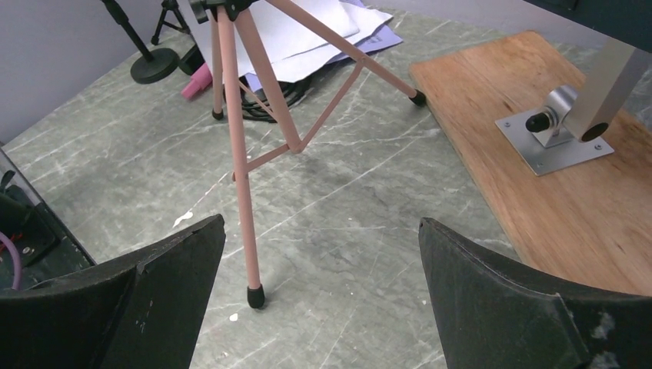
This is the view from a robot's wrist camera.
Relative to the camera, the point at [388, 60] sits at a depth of 60.1 centimeters.
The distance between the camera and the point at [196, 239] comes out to 11.9 centimeters.
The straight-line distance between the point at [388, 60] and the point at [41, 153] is 69.1 centimeters.
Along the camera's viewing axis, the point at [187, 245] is 11.2 centimeters out.
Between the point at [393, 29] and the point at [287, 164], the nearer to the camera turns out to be the point at [287, 164].
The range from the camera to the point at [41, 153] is 64.4 centimeters.
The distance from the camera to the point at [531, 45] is 53.4 centimeters.
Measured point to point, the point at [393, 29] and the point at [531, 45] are 24.7 centimeters apart.
